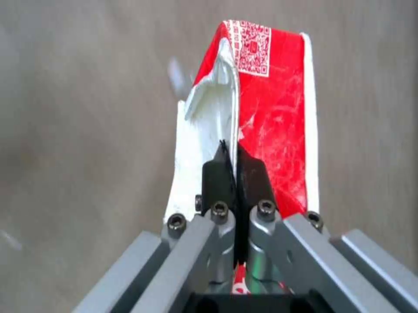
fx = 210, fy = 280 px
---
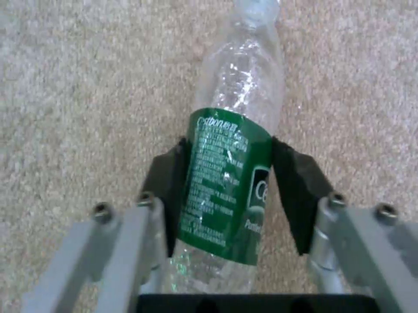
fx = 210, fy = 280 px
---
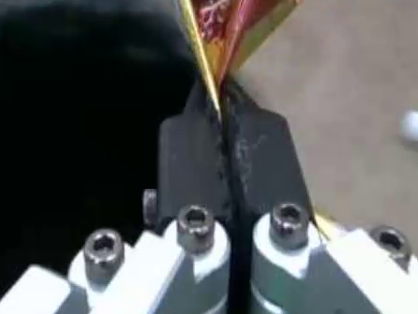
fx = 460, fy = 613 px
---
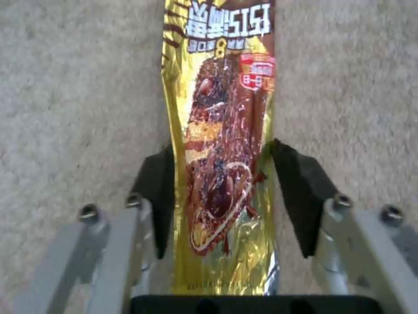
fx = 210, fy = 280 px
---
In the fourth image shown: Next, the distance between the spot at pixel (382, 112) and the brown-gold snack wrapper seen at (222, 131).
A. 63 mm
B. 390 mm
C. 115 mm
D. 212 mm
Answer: C
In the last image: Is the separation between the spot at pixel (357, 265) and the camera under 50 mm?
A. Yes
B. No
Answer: B
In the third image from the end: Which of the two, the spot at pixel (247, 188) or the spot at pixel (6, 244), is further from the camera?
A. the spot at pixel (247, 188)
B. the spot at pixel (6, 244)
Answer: B
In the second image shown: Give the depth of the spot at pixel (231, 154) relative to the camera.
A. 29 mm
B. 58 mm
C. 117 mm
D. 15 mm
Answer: C
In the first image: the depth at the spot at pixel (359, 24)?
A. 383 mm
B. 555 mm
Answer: B
